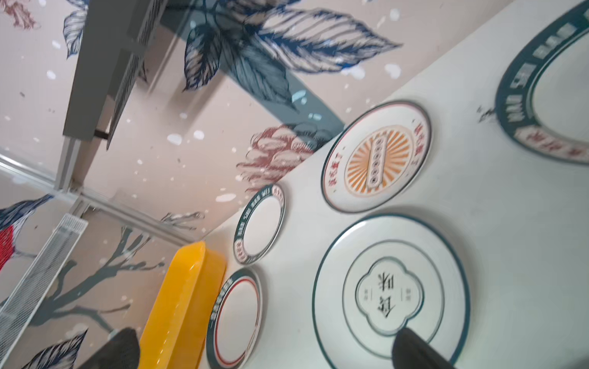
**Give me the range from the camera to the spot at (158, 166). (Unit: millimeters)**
623 millimeters

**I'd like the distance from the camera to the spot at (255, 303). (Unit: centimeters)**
46.2 centimeters

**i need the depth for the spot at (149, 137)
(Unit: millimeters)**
563 millimeters

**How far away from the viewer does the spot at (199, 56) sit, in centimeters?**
44.0 centimeters

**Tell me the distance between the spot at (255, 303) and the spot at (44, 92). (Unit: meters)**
0.583 meters

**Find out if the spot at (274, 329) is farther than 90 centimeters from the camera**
no

